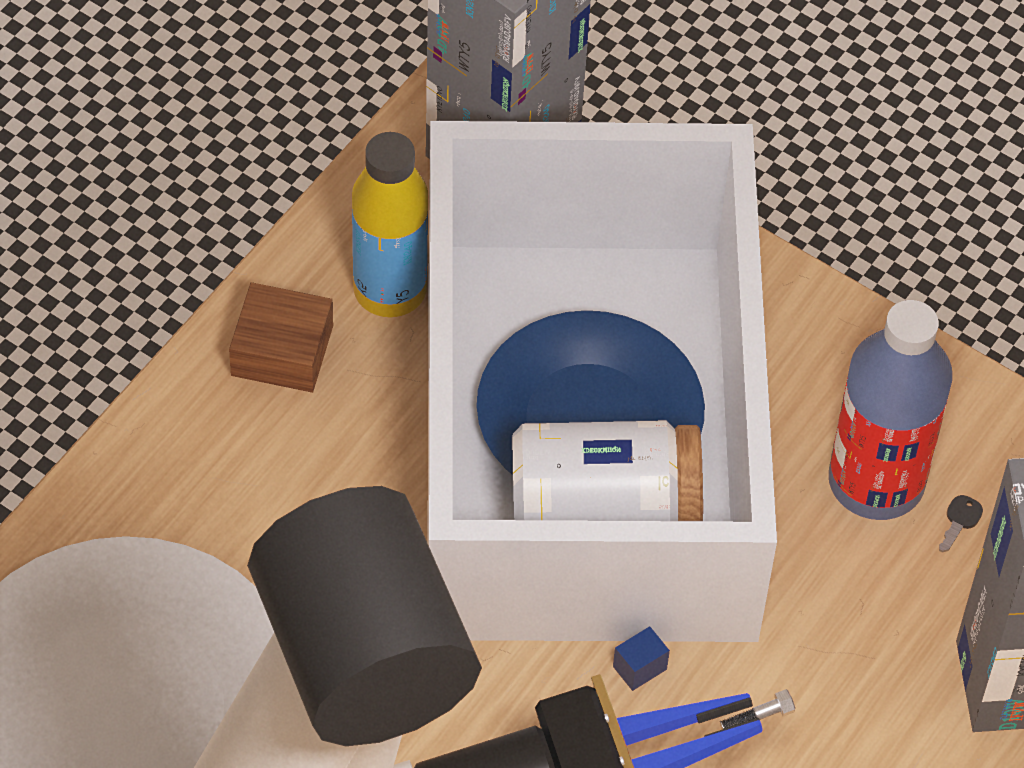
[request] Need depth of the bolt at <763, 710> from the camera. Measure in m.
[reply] 1.94
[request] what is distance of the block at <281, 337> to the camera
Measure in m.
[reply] 2.18
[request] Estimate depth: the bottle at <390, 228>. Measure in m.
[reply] 2.15
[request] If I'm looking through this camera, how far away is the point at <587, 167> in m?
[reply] 2.19
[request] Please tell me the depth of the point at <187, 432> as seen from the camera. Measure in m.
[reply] 2.18
